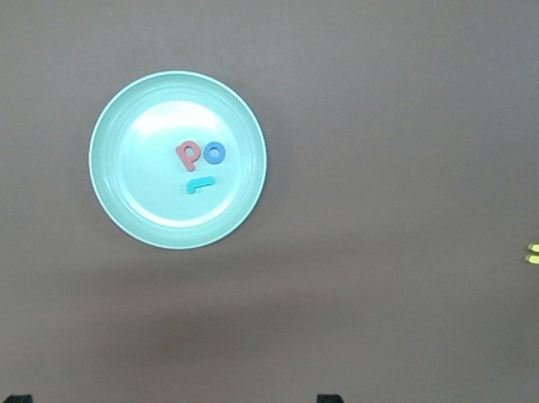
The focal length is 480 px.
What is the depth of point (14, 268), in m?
0.58
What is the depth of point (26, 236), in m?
0.57
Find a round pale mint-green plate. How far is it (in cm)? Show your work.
Position in the image: (171, 200)
Opposite edges: (89, 160), (266, 160)
Size in pixels = 266 - 89 = 177 px
Actual size ≈ 19.8 cm
Depth = focal length * actual size / size in pixels = 480 * 19.8 / 177 = 53.7 cm
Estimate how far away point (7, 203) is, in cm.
56.4
